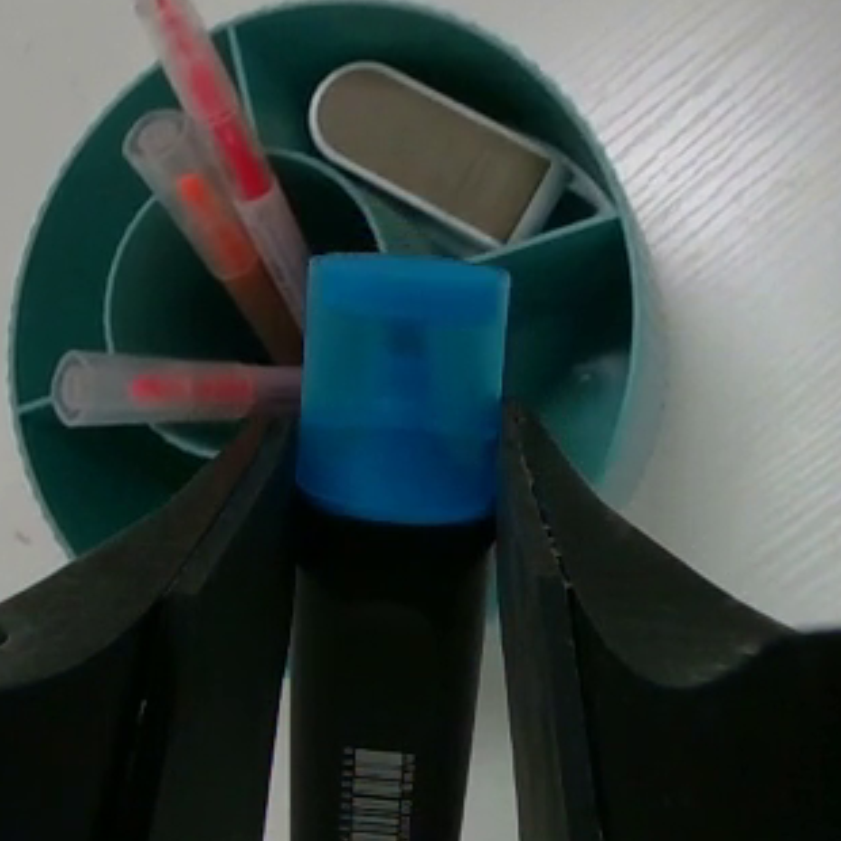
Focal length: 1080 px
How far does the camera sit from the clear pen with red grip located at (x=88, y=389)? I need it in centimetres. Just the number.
19.4
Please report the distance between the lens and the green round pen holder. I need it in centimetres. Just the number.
27.1
